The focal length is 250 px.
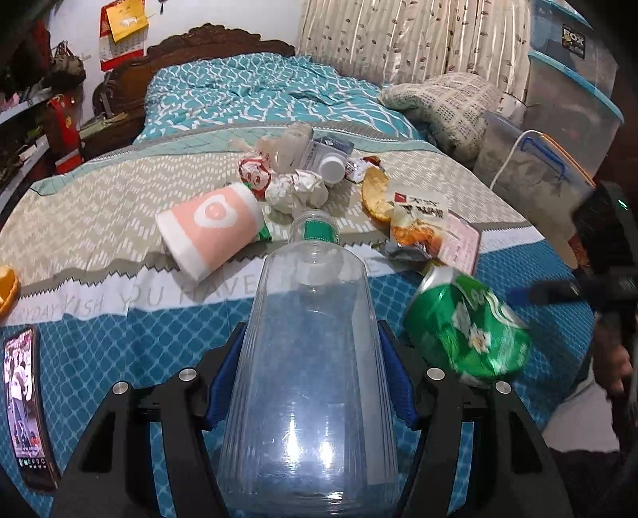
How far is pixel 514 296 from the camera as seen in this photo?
0.603 ft

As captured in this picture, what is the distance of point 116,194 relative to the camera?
27.3 centimetres

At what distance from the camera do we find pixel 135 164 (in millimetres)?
329

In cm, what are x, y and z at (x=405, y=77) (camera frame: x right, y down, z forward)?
(61.2, -126.8, 117.2)

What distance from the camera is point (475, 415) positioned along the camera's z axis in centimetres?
6.2

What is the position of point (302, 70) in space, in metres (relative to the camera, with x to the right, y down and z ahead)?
(-0.082, -1.555, 1.463)

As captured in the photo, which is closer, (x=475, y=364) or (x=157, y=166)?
(x=475, y=364)

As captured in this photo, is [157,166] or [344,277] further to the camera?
[157,166]

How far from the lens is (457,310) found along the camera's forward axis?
14.0 centimetres

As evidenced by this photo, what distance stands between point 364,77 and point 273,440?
201.4cm

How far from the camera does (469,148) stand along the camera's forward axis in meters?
0.60

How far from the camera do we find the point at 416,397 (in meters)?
0.07

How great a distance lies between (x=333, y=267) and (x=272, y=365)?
0.192 ft

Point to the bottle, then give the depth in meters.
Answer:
(311, 359), 0.085 meters

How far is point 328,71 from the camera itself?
4.762ft

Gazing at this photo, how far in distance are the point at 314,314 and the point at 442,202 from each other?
0.25m

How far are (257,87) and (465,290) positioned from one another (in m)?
1.39
